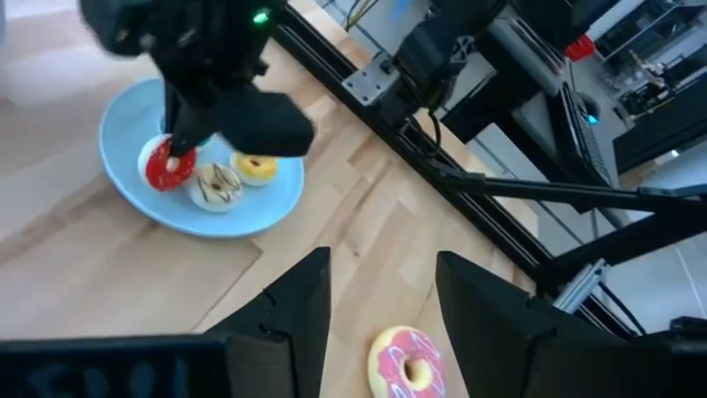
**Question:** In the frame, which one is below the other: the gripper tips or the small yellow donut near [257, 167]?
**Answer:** the gripper tips

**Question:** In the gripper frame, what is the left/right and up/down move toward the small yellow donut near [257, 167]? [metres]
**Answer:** left: 0.110 metres, down: 0.034 metres

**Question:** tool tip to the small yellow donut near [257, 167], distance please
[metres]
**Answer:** 0.279 metres

